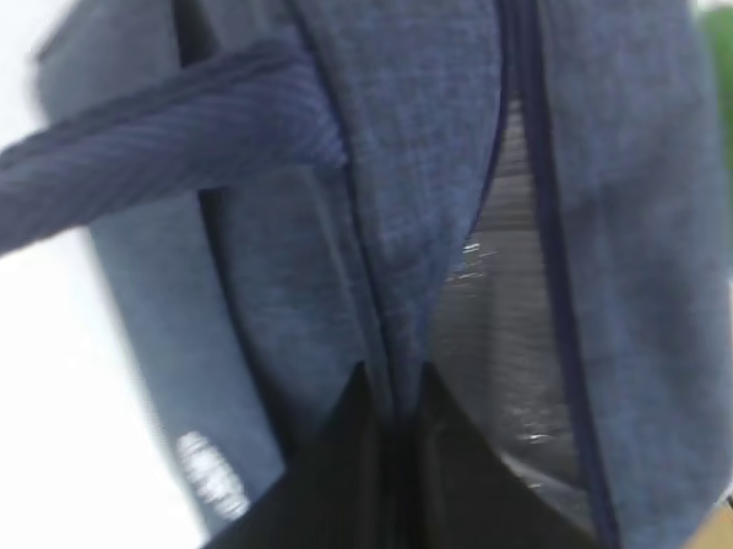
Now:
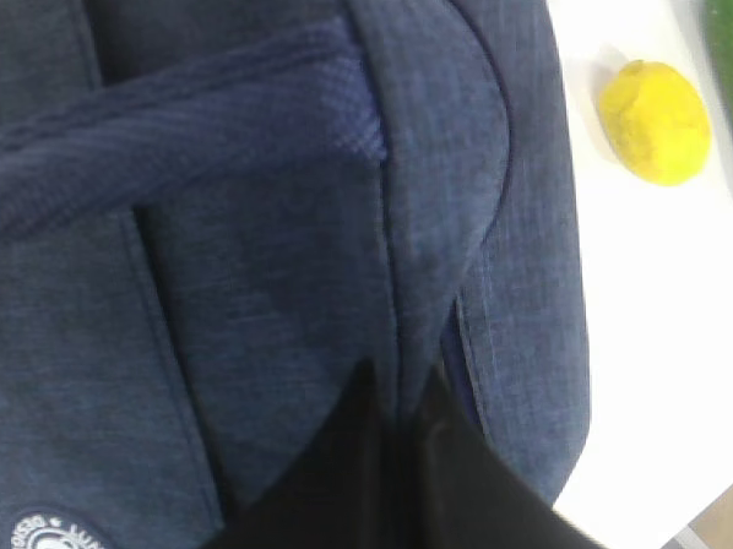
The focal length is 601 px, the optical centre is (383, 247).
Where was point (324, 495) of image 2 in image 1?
on the gripper
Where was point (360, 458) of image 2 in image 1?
on the gripper
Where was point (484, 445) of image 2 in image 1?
on the gripper
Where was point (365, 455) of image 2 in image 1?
on the gripper
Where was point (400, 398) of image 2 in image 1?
on the gripper
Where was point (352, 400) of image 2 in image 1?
on the gripper
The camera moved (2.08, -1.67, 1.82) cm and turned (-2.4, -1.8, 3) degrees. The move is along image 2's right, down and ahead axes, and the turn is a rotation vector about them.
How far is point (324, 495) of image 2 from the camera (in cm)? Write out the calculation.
Same point in image 1: it moves with the camera, so can't triangulate
Depth by eye ≈ 7.4 cm
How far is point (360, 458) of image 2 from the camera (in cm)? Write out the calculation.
Same point in image 1: it moves with the camera, so can't triangulate
Depth by eye ≈ 8.2 cm
